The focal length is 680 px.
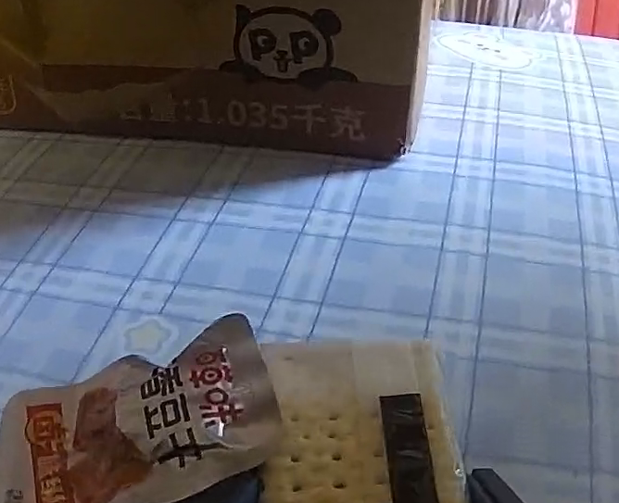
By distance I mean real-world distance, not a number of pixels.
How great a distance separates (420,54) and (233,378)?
0.540ft

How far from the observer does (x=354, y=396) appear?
145mm

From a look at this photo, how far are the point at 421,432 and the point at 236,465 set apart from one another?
0.038 m

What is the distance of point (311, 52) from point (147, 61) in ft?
0.233

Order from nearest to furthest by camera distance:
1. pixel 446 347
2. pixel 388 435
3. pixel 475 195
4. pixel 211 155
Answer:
1. pixel 388 435
2. pixel 446 347
3. pixel 475 195
4. pixel 211 155

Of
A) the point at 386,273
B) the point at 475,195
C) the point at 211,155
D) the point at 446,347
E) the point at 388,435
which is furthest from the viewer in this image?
the point at 211,155

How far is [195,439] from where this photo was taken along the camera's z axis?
0.138m

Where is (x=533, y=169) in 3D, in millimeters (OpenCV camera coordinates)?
(94, -36, 282)

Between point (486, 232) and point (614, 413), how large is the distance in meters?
0.089

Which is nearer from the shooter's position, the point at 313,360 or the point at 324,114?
the point at 313,360

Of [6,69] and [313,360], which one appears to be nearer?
[313,360]

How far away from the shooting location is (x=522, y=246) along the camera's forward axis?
24.1cm

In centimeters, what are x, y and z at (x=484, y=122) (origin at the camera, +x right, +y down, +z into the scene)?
(8.1, -6.1, 31.4)

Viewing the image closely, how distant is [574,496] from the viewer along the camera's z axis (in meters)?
0.160

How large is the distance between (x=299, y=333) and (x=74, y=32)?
0.557ft

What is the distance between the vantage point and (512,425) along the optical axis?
0.179 m

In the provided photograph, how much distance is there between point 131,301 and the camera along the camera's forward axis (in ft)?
0.745

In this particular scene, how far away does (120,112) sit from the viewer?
302 mm

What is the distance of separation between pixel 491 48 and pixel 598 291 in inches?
8.54

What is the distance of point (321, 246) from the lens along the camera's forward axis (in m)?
0.245

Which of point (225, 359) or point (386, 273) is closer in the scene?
point (225, 359)

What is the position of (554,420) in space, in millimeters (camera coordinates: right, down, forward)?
(68, 46, 180)

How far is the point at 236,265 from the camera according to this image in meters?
0.239
